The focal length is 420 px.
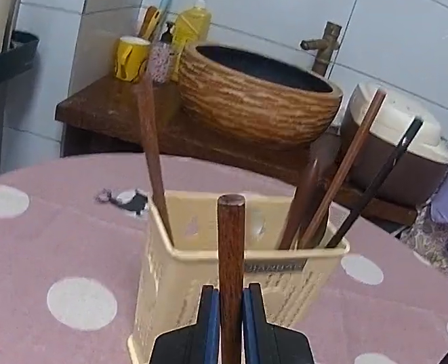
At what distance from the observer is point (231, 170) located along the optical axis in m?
0.731

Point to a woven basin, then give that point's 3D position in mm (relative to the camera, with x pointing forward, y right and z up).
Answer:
(257,102), at (789, 65, 153)

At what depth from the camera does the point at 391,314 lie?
0.486 metres

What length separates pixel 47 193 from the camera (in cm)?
51.6

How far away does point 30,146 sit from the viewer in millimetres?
919

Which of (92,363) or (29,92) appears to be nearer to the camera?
(92,363)

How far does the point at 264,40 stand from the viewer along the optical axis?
114.4 cm

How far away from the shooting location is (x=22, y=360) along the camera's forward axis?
11.62 inches

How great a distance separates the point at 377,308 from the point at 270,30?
0.879m

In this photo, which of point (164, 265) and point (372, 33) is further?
point (372, 33)

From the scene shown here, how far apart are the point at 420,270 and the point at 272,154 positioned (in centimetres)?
38.6

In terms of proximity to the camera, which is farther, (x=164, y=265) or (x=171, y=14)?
(x=171, y=14)

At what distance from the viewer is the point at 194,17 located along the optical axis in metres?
1.072

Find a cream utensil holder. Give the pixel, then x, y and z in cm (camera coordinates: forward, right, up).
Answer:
(174, 291), at (25.7, -3.2, -7.0)

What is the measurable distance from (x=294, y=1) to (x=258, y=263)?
101.2cm

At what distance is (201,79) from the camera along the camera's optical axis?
82.5 cm

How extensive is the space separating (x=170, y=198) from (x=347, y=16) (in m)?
1.007

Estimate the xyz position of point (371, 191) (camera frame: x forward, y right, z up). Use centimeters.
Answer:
(30.1, 11.2, -0.7)

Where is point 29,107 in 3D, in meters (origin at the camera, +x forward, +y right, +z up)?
(0.877, -0.450, 0.172)
